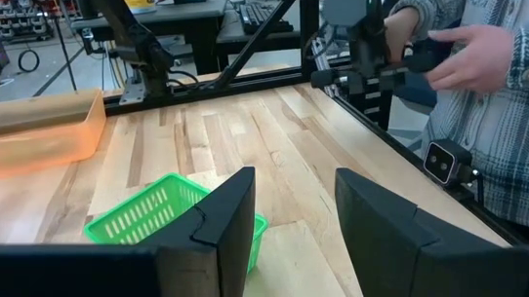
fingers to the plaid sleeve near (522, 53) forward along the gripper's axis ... 24 centimeters.
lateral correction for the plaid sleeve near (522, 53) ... Right.
